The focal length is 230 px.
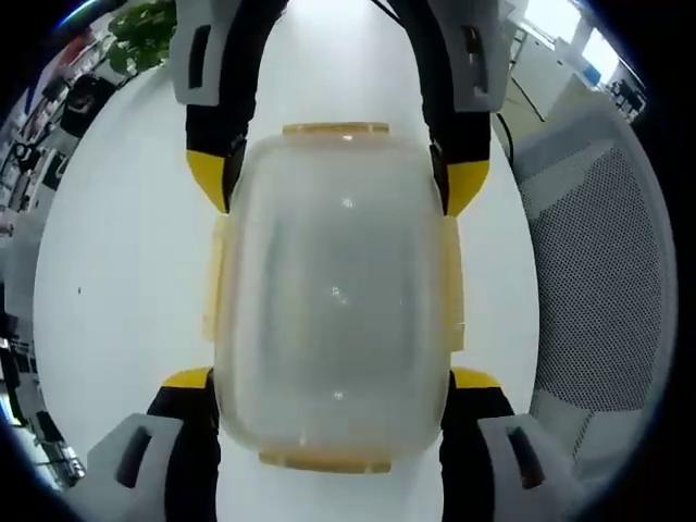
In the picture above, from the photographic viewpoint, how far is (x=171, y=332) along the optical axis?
0.164 m

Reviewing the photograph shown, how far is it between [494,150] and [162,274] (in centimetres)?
37.8

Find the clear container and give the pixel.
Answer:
[332, 294]

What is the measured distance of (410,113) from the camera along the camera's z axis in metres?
0.210

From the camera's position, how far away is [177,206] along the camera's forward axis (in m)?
0.194

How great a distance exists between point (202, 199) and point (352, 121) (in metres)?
0.172

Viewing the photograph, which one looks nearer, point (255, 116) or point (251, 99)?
point (251, 99)

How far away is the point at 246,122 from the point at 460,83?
0.282 feet

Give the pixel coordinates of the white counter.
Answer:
[119,272]

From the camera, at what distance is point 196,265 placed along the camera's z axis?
17.7 cm

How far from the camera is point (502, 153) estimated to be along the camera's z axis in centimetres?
19.6

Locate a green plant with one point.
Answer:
(148, 27)

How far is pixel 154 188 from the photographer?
0.670ft

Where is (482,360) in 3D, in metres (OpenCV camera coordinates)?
(0.114, 0.078, 0.148)

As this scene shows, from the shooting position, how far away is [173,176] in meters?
0.205

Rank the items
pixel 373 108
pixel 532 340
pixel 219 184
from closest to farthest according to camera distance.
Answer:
pixel 219 184 → pixel 532 340 → pixel 373 108

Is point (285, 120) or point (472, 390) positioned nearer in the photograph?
point (472, 390)

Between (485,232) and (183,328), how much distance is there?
0.282m

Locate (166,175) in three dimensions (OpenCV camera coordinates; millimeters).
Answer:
(-213, -107, 207)

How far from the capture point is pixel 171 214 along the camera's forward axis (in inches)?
7.57
